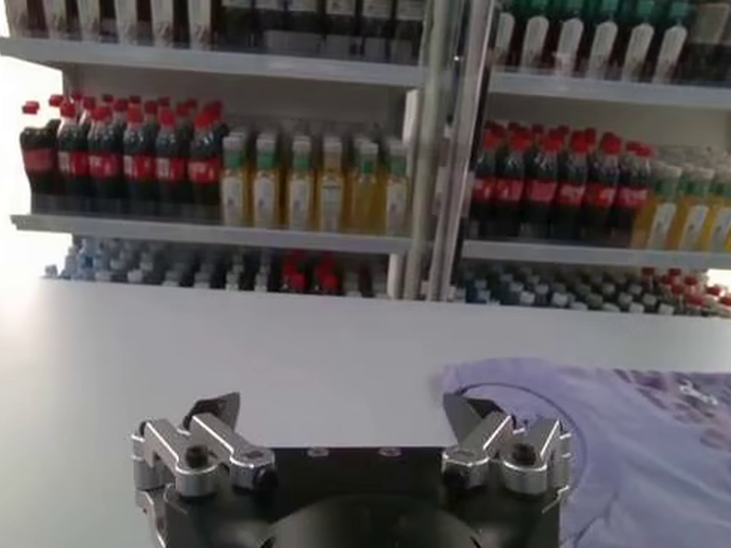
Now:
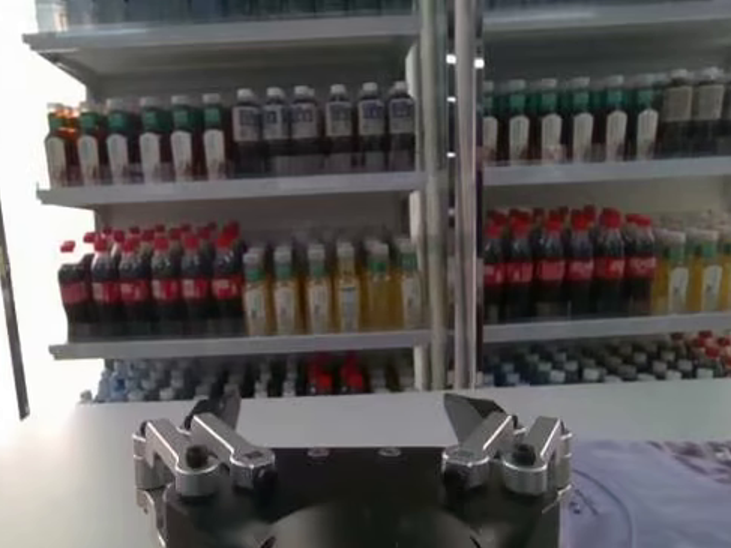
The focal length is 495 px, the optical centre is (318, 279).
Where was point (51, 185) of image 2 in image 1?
[11, 32]
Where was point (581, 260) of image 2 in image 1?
[573, 184]
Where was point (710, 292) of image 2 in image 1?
[692, 231]
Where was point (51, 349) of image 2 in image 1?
[13, 219]
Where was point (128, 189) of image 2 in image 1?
[99, 49]
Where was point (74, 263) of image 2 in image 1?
[38, 127]
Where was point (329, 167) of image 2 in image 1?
[325, 50]
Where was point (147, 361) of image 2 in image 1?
[117, 240]
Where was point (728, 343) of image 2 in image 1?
[694, 282]
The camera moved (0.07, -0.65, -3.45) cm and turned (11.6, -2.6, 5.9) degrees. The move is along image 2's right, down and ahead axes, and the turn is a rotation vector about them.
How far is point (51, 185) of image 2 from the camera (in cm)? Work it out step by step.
In image 1: (11, 32)
Lens distortion: small
Without the rotation = (11, 32) rotated by (-11.6, 2.6, -5.9) degrees = (44, 179)
Disparity in x = 44 - 51 = -7 px, too small to triangulate
Depth: about 113.8 cm
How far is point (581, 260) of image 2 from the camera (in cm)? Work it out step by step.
In image 1: (573, 184)
Lens distortion: small
Without the rotation = (573, 184) rotated by (-11.6, 2.6, -5.9) degrees = (590, 257)
Disparity in x = 590 - 581 = 9 px, too small to triangulate
Depth: about 114.1 cm
